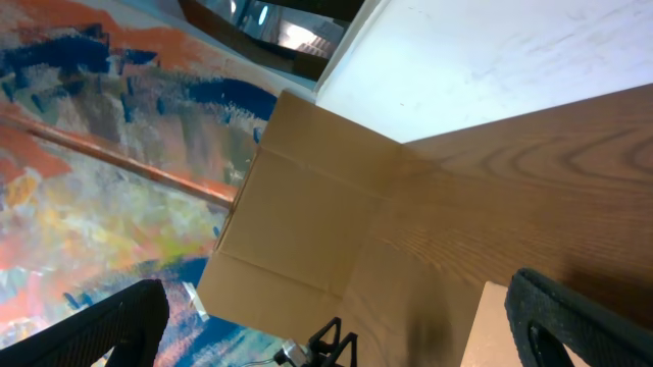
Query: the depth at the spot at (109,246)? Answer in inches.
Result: 42.6 inches.
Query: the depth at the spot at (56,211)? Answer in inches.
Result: 41.5 inches.
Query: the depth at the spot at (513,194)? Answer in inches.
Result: 23.6 inches.
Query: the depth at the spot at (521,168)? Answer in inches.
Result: 23.8 inches.
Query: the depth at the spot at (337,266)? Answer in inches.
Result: 47.4 inches.
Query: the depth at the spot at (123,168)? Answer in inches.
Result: 42.7 inches.
